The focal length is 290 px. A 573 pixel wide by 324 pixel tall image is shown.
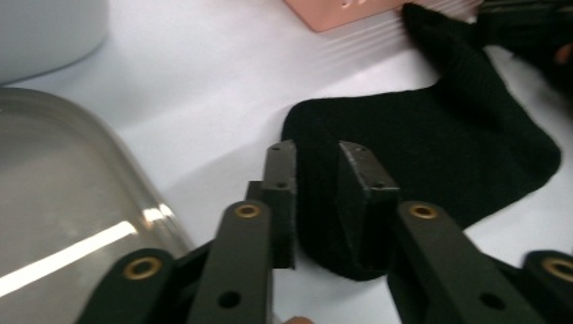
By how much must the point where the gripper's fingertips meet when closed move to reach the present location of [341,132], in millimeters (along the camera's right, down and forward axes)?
(16, -16, 27)

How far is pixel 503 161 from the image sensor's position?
167 millimetres

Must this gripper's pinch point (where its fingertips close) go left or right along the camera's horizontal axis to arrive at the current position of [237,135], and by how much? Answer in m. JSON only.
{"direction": "left", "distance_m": 0.031}

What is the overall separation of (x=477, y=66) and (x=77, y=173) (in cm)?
21.9

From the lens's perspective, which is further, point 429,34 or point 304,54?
point 429,34

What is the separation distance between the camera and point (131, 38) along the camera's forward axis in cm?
13.0

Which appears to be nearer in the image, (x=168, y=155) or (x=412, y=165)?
(x=168, y=155)

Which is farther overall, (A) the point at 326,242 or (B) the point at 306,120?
(B) the point at 306,120

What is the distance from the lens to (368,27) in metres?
0.19

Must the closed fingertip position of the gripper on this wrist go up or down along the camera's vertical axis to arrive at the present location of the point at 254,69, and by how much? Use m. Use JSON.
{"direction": "up", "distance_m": 0.048}

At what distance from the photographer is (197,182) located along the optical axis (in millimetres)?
110

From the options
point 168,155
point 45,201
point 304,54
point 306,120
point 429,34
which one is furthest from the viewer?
point 429,34

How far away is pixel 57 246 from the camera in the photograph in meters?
0.09

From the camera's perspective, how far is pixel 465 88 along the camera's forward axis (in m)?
0.18

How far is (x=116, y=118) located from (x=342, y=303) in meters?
0.11

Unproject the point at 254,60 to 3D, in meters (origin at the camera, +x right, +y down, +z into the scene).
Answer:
(-0.016, -0.052, 0.148)

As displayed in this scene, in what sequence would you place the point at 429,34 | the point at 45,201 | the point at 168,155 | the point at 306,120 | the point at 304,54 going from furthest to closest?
the point at 429,34
the point at 304,54
the point at 306,120
the point at 168,155
the point at 45,201

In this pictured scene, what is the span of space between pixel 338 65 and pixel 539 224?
0.472 ft

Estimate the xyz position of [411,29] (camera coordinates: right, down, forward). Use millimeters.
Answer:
(89, -95, 208)

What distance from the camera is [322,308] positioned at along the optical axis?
0.341ft

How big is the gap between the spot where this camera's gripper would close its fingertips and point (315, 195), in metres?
0.01

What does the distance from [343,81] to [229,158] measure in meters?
0.08

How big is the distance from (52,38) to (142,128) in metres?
0.04

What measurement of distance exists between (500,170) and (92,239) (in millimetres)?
196

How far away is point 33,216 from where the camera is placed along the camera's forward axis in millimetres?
86

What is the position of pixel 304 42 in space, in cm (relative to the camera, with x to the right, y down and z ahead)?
(1.0, -6.8, 16.7)

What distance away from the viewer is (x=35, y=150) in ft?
0.31
